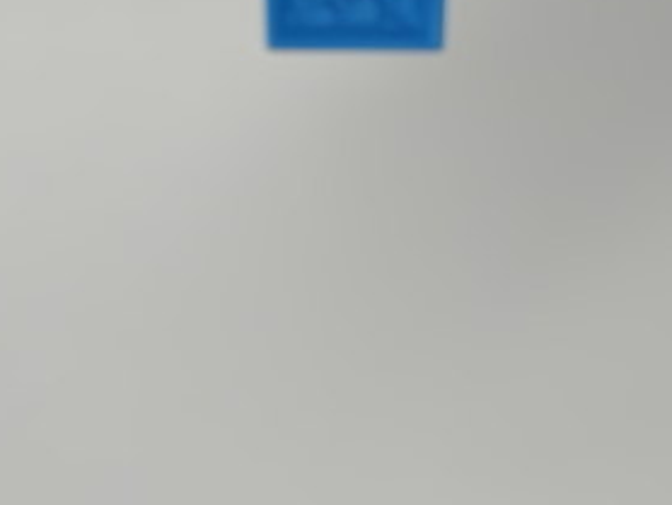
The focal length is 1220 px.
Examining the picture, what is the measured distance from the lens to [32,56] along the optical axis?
472 mm

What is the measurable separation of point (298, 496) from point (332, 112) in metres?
0.18

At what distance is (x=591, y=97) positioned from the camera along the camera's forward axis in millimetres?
473

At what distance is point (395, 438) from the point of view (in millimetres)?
535

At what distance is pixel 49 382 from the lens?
529 millimetres

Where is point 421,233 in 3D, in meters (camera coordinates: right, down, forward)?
(0.035, -0.008, 0.497)

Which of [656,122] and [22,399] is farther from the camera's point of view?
[22,399]

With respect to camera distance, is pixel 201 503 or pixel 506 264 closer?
pixel 506 264

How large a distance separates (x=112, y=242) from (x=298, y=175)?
0.08 meters

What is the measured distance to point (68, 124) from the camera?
483 mm

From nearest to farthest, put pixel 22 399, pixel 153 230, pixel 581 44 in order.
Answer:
1. pixel 581 44
2. pixel 153 230
3. pixel 22 399

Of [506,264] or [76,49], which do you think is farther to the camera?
[506,264]

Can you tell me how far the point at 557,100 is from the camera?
473mm

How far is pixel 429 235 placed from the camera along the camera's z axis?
49.7cm

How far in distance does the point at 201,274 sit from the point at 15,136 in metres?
0.09

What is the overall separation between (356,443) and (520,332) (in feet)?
0.28

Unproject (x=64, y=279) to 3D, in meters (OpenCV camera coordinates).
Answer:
(-0.112, 0.011, 0.509)

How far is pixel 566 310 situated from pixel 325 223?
10.6cm

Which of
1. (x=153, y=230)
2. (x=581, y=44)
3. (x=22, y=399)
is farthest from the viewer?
(x=22, y=399)

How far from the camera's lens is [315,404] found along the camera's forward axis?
0.53 metres

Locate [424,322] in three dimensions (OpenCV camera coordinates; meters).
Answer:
(0.037, 0.029, 0.513)

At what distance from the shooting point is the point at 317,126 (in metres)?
0.48

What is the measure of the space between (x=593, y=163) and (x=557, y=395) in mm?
104
